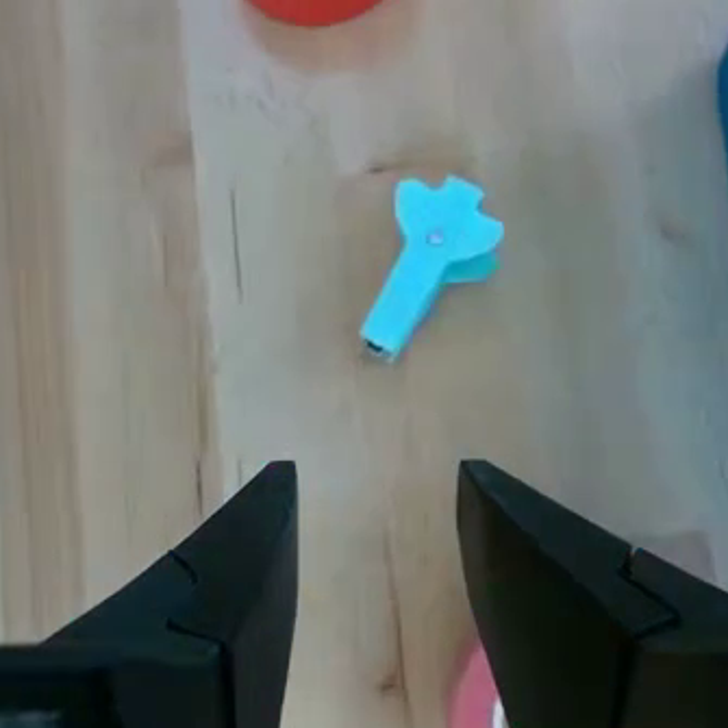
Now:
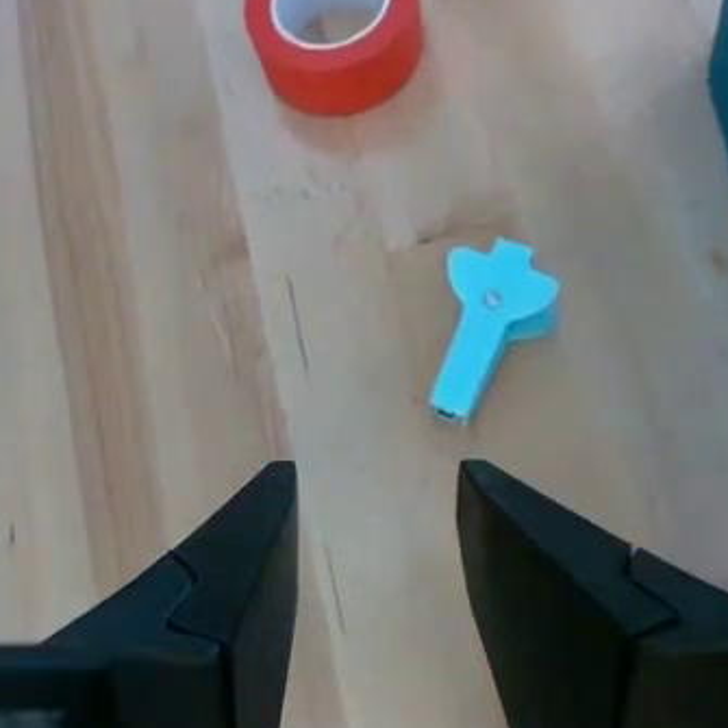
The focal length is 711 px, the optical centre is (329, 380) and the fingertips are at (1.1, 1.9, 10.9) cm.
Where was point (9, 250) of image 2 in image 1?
out of view
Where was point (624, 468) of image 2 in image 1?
[540, 425]
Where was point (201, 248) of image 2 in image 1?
[143, 146]
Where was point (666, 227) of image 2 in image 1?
[618, 187]
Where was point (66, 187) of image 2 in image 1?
[4, 62]
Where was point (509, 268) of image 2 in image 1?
[456, 208]
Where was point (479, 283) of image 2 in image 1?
[424, 220]
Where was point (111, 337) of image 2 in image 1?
[38, 229]
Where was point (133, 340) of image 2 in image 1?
[61, 235]
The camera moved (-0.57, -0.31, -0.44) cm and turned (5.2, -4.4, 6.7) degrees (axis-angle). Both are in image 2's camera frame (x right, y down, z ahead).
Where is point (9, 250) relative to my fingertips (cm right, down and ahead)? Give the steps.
In image 1: out of view, so can't triangulate
Depth by eye ≈ 27.1 cm
Right of the camera = (x − centre x) × depth ÷ focal length = (9 − 329) × 27.1 ÷ 711 = -12.2 cm
Down from the camera = (y − centre y) × depth ÷ focal length = (250 − 380) × 27.1 ÷ 711 = -5.0 cm
From the fingertips = (right, down, depth) − fingertips = (-12.2, -5.0, 27.1) − (1.1, 1.9, 10.9) = (-13.3, -6.9, 16.2) cm
Would the fingertips close on that exact spot? no
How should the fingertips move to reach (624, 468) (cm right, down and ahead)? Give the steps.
In image 1: (540, 425)
Lens distortion: small, but there's too little parallax to triangulate reliably
Depth by eye ≈ 20.5 cm
Right of the camera = (x − centre x) × depth ÷ focal length = (624 − 329) × 20.5 ÷ 711 = 8.5 cm
Down from the camera = (y − centre y) × depth ÷ focal length = (468 − 380) × 20.5 ÷ 711 = 2.5 cm
From the fingertips = (right, down, depth) − fingertips = (8.5, 2.5, 20.5) − (1.1, 1.9, 10.9) = (7.4, 0.6, 9.6) cm
Would the fingertips close on that exact spot? no
